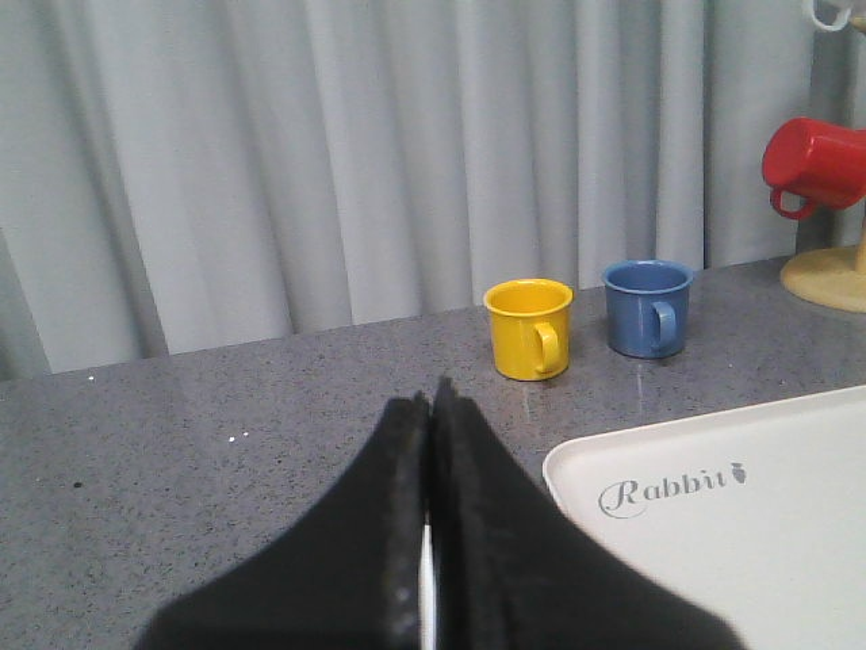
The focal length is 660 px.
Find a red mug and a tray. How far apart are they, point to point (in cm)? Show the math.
Red mug: pixel (813, 156), depth ≈ 59.6 cm
Tray: pixel (735, 507), depth ≈ 41.0 cm
Difference across the image ≈ 29.6 cm
Depth difference = 59.6 − 41.0 = 18.6 cm
Straight-line distance = √(difference across the image² + depth difference²) = √(29.6² + 18.6²) = 35.0 cm
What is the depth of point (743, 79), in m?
0.71
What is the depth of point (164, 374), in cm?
68.0
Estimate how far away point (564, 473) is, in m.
0.46
